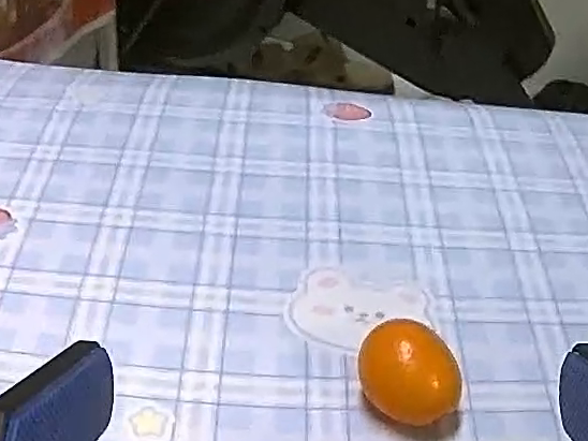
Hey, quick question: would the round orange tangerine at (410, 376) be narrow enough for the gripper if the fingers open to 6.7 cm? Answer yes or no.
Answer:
yes
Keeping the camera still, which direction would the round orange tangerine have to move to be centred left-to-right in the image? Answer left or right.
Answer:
left
